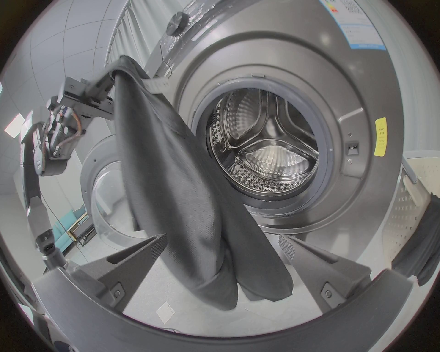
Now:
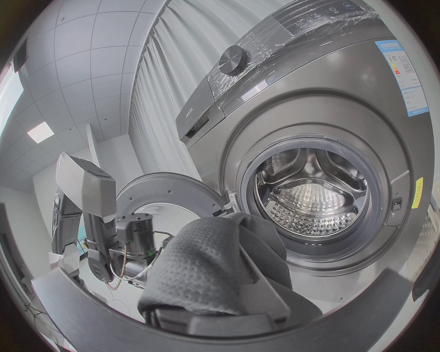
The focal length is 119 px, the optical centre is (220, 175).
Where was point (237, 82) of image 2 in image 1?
[179, 40]
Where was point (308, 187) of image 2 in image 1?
[271, 150]
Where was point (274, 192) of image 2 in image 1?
[239, 156]
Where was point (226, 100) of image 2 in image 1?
[172, 58]
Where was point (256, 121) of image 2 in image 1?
[197, 72]
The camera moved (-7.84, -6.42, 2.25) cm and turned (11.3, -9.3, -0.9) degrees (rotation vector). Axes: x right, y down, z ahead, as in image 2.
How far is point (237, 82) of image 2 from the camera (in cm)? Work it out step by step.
Same point in image 1: (179, 40)
Lens distortion: too large to triangulate
Estimated depth ≈ 18.2 cm
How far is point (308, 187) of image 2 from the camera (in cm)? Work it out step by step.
Same point in image 1: (271, 150)
Lens distortion: too large to triangulate
Estimated depth ≈ 44.6 cm
